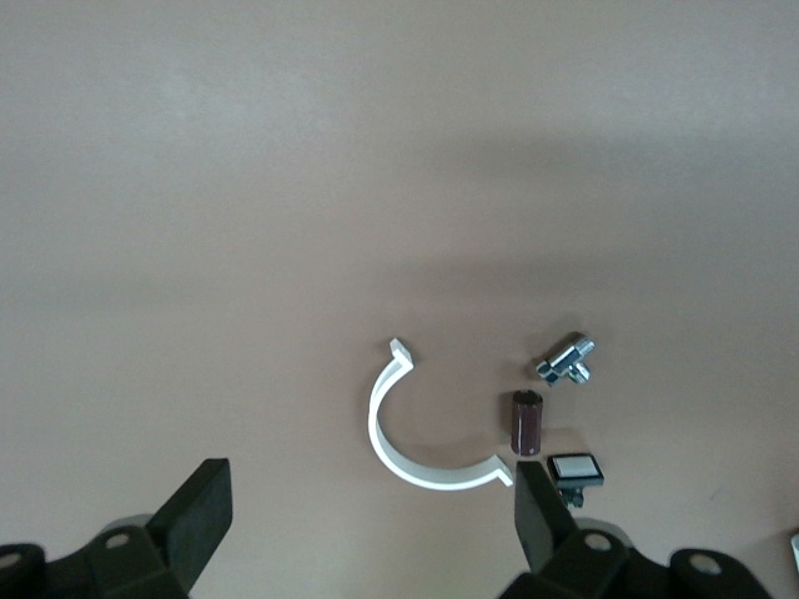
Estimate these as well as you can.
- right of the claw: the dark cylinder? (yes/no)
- Yes.
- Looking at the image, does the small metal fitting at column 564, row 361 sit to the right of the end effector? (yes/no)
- Yes.
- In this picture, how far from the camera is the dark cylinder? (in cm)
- About 46.9 centimeters.
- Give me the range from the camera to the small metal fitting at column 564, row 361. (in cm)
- The depth is 46.1 centimeters.
